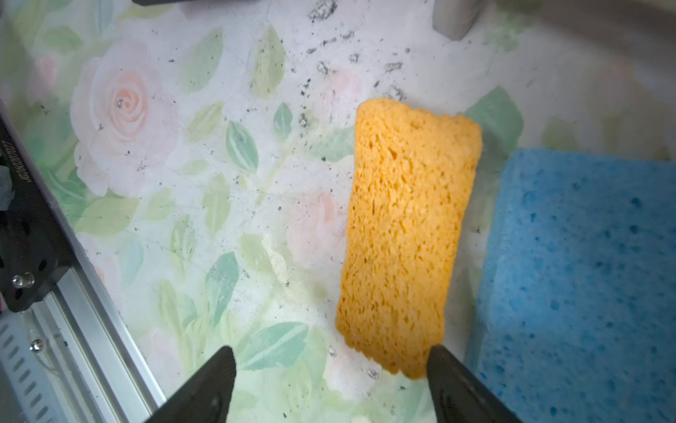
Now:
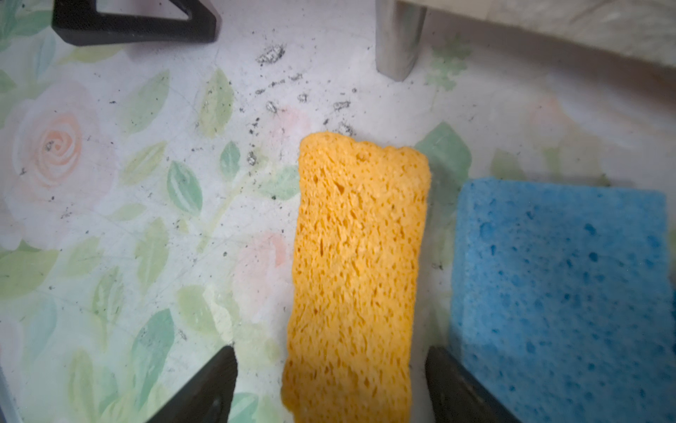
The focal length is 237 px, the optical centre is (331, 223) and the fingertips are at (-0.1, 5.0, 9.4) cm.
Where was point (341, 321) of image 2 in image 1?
[387, 270]
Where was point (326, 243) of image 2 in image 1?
[377, 203]
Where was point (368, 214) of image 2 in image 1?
[417, 179]
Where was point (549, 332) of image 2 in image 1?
[574, 293]
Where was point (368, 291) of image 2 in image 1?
[412, 247]
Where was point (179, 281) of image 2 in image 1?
[241, 230]
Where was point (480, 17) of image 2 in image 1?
out of view
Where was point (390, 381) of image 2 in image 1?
[426, 319]
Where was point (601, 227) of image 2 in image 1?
[648, 201]
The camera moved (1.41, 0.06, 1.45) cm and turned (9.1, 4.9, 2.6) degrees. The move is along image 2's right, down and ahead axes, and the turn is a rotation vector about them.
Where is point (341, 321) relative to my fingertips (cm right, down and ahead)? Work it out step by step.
Same point in image 1: (387, 270)
Lens distortion: small
Without the rotation = (387, 270) rotated by (-9.1, -4.9, -2.6) degrees = (371, 307)
Shift in x = 371 - 341 = 30 px
Pixels from centre = 371 - 331 = 40 px
Depth = (focal length · move right - pixels from centre · move ahead) / shift = (237 · 1.41 - 40 · 1.45) / 30 = (334.17 - 58) / 30 = 276.17 / 30 = 9.2 cm
Right of the camera ≈ 0.4 cm
Down from the camera ≈ 3.5 cm
From the fingertips = (right, down, depth) - fingertips = (0.4, 3.5, 9.2) - (-0.1, 5.0, 9.4) = (0.5, -1.5, -0.2) cm
Is that point where the fingertips would close? maybe
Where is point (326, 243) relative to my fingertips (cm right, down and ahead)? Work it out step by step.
Same point in image 1: (377, 203)
Lens distortion: small
Without the rotation = (377, 203) rotated by (-9.1, -4.9, -2.6) degrees = (356, 239)
Shift in x = 356 - 326 = 30 px
Pixels from centre = 356 - 331 = 25 px
Depth = (focal length · move right - pixels from centre · move ahead) / shift = (237 · 1.41 - 25 · 1.45) / 30 = (334.17 - 36.25) / 30 = 297.92 / 30 = 9.9 cm
Right of the camera = (x - centre x) · depth / focal length = (326 - 331) · 9.9 / 237 = -0.2 cm
Down from the camera = (y - centre y) · depth / focal length = (243 - 223) · 9.9 / 237 = 0.8 cm
From the fingertips = (right, down, depth) - fingertips = (-0.2, 0.8, 9.9) - (-0.1, 5.0, 9.4) = (-0.1, -4.2, 0.5) cm
Is that point where the fingertips would close? no
